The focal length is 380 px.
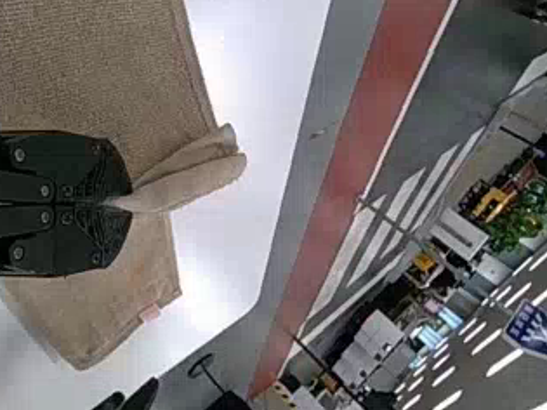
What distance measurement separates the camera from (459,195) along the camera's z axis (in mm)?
8352

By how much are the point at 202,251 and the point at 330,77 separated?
1.743 metres

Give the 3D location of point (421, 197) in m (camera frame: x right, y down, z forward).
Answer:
(2.237, -0.119, 5.791)

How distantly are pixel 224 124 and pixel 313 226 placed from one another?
297.1 centimetres

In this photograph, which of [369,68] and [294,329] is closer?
[369,68]

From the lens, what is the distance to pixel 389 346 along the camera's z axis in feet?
26.783

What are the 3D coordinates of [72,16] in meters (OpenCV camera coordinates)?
(-0.134, -0.126, 0.243)

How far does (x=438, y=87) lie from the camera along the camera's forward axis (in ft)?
11.308

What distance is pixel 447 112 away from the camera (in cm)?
409.2

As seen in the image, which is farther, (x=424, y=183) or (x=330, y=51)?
(x=424, y=183)

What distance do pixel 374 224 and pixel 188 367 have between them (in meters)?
2.859

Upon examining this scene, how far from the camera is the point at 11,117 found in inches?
9.86

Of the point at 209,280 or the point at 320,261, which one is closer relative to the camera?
the point at 209,280

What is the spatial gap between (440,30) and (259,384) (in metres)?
5.528

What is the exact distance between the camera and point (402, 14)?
219.0 centimetres

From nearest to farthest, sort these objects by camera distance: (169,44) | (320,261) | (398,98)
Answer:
1. (169,44)
2. (398,98)
3. (320,261)

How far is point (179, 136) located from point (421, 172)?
195.21 inches

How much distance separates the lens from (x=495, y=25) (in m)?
3.483

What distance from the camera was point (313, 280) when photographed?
4.501m

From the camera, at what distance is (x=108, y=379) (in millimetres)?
594

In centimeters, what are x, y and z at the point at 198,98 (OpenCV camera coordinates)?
(-7.3, -10.4, 36.4)

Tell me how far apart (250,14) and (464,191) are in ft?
30.652

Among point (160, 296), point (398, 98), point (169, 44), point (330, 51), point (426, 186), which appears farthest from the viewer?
point (426, 186)
